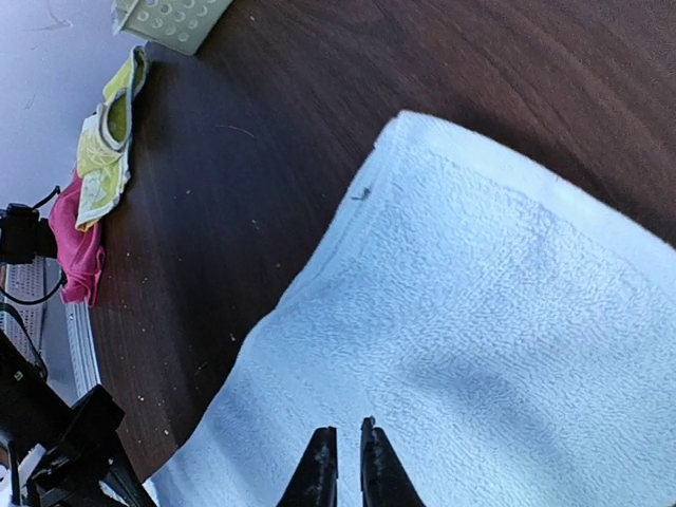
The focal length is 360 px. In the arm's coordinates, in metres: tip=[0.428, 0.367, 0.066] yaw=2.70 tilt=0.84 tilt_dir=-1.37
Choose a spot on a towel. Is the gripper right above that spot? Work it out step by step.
Towel: at (477, 306)
Spot straight below the gripper: (406, 415)
Offset right in the picture ≈ 0.027 m
Offset up in the picture ≈ 0.038 m
Picture right, in the arm's axes = (cos(yaw), sin(yaw)) = (cos(2.70), sin(2.70)) = (-0.904, 0.427)
Picture up, in the arm's axes = (-sin(yaw), cos(yaw)) = (-0.427, -0.904)
Move = offset right · picture right + offset up · picture up = 0.027 · (-0.904, 0.427) + 0.038 · (-0.427, -0.904) = (-0.041, -0.023) m
New position = tip + move = (0.428, 0.367) + (-0.041, -0.023) = (0.387, 0.344) m
Length of the move = √((-0.041)² + (-0.023)²) = 0.047 m
Lined up (within 0.02 m)? 0.047 ≥ 0.02, so no
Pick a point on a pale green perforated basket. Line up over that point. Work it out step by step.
Pale green perforated basket: at (180, 25)
Spot straight below the gripper: (406, 415)
Offset right in the picture ≈ -0.178 m
Offset up in the picture ≈ 0.293 m
Picture right, in the arm's axes = (cos(yaw), sin(yaw)) = (cos(2.70), sin(2.70)) = (-0.904, 0.427)
Picture up, in the arm's axes = (-sin(yaw), cos(yaw)) = (-0.427, -0.904)
Move = offset right · picture right + offset up · picture up = -0.178 · (-0.904, 0.427) + 0.293 · (-0.427, -0.904) = (0.036, -0.341) m
New position = tip + move = (0.428, 0.367) + (0.036, -0.341) = (0.464, 0.026) m
Length of the move = √(0.036² + (-0.341)²) = 0.343 m
Lined up before moving (within 0.02 m)? 0.343 ≥ 0.02, so no
